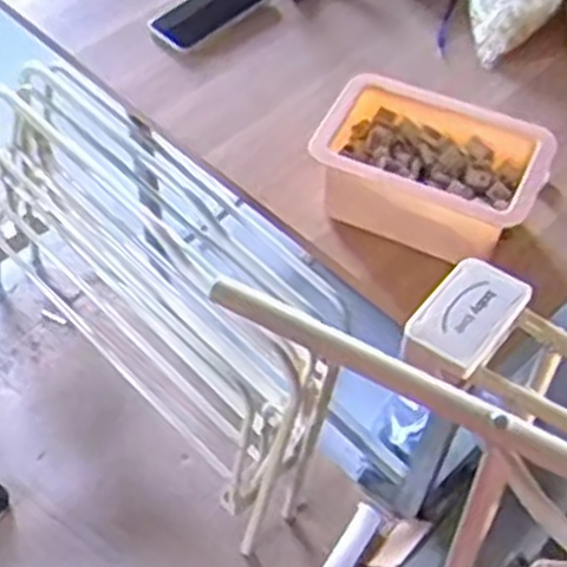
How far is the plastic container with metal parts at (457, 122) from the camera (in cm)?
90.5
